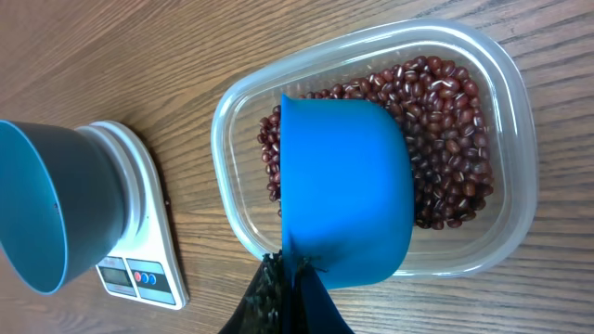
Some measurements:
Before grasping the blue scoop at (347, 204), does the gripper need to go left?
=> No.
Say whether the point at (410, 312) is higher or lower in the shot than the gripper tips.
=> Lower.
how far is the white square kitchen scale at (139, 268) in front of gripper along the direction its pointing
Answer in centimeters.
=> 19.5 cm.
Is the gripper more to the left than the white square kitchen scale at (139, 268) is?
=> No.
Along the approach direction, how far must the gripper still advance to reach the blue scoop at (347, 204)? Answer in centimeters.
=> 2.1 cm.
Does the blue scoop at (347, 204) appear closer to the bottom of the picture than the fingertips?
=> No.
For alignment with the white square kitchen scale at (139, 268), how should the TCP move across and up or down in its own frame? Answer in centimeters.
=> Left by 18.3 cm; down by 18.4 cm.
